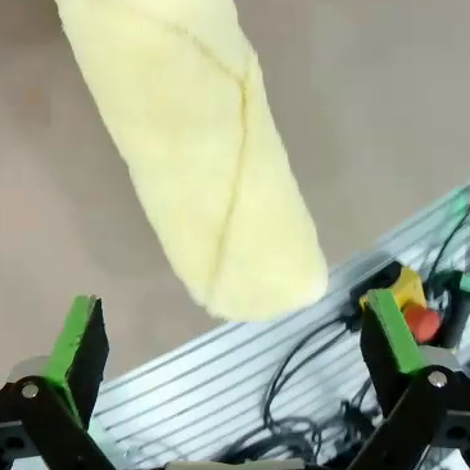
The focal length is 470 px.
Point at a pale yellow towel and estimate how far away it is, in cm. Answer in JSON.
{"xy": [181, 200], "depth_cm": 20.8}
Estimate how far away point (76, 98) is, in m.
0.230
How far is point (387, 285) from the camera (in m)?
0.552
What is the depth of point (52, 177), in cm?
23.8
